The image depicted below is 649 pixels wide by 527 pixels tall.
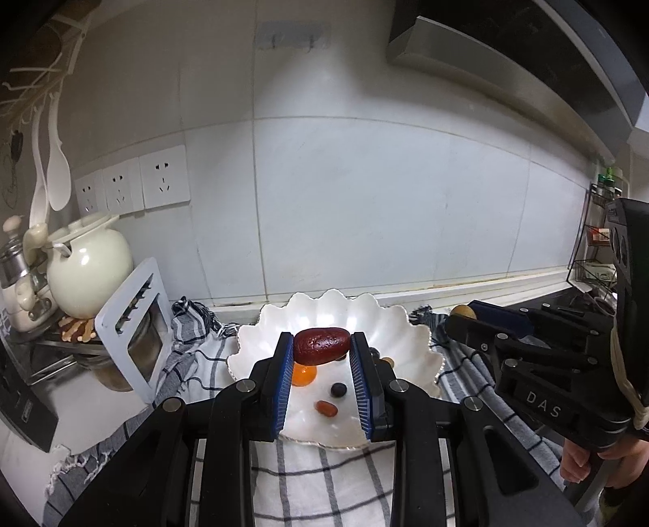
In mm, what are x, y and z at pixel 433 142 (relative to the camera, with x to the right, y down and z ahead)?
(189, -226, 350)

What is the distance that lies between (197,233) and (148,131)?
195 millimetres

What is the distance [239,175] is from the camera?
1.107ft

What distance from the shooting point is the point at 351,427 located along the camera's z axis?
0.875 ft

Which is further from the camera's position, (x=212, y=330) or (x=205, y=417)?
(x=212, y=330)

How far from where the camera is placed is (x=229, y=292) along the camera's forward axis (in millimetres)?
429

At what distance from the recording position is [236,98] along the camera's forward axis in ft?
0.915

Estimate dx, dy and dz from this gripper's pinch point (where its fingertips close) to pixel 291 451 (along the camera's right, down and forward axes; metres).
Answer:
(-0.037, 0.177, 0.113)

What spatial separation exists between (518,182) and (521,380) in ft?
1.799

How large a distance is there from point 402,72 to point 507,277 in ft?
1.810

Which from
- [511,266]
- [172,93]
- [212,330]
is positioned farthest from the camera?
[511,266]

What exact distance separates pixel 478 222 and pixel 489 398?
348 millimetres

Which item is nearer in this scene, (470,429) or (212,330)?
(470,429)

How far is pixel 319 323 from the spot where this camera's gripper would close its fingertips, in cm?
29.7

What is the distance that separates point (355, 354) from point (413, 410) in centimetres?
4.1

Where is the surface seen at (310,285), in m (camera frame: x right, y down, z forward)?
(-0.019, 0.018, 0.448)

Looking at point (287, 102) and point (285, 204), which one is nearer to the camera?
point (287, 102)

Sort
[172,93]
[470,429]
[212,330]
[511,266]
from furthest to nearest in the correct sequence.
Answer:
1. [511,266]
2. [212,330]
3. [172,93]
4. [470,429]

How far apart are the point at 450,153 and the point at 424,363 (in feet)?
1.160

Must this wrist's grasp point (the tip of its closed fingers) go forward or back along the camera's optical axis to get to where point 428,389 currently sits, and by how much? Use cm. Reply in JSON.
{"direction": "forward", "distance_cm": 13.4}

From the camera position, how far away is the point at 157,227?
0.346 meters

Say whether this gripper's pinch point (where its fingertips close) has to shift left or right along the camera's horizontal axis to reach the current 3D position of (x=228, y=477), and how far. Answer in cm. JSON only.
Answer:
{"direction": "left", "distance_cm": 2.2}

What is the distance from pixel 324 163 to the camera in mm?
349

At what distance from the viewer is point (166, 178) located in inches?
12.24

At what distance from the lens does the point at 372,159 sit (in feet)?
1.167

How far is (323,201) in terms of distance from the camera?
379 mm

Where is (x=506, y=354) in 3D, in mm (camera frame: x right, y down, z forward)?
(98, 42, 101)
